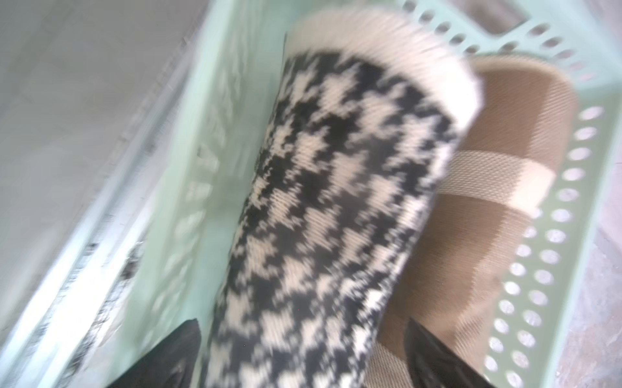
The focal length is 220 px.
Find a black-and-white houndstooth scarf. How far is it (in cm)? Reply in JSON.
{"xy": [376, 107], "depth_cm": 7.8}
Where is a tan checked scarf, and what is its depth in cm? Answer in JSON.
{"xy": [508, 158], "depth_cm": 14.2}
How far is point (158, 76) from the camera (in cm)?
13.5
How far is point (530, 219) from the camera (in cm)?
14.7
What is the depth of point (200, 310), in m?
0.156
